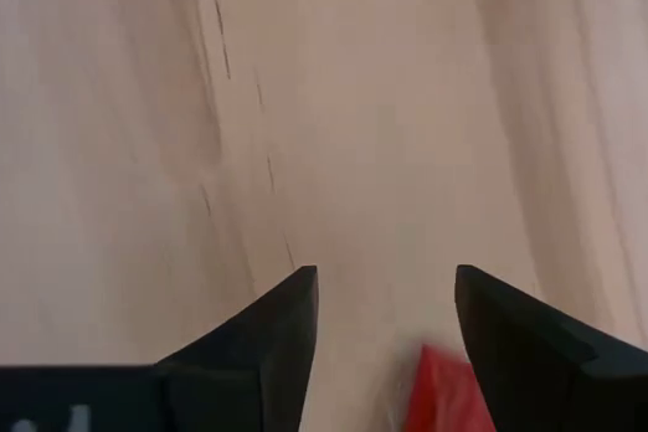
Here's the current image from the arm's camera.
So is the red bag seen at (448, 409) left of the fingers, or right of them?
Right!

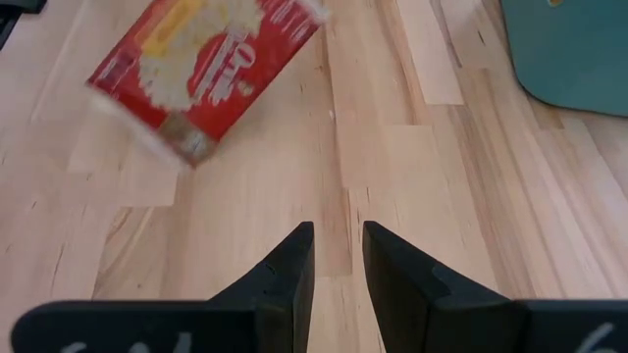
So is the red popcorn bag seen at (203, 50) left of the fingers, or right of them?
Left!

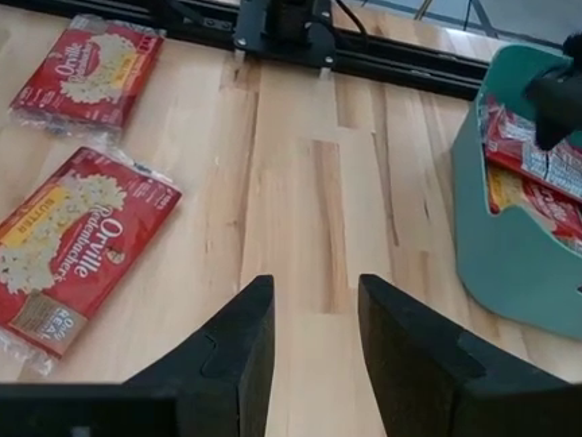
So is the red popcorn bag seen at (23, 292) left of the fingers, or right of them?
Left!

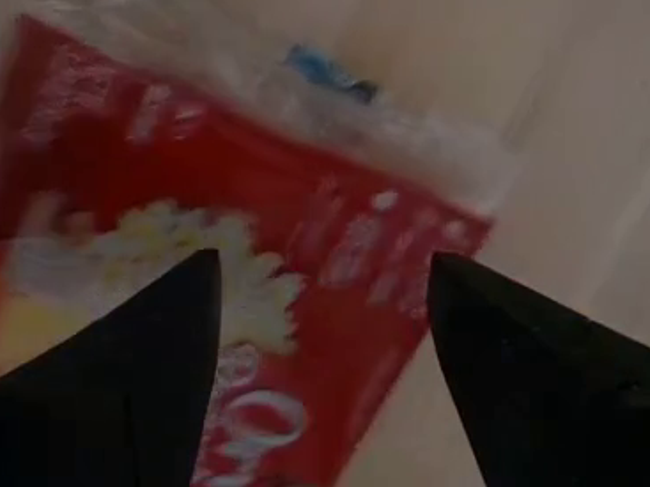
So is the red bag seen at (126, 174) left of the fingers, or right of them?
Left!

